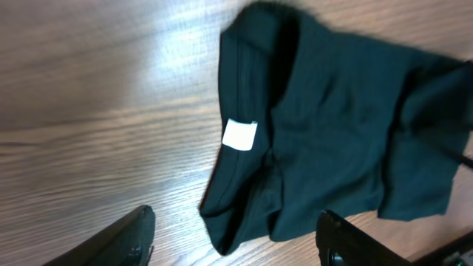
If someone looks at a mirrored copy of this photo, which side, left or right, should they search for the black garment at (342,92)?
left
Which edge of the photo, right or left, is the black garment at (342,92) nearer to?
right
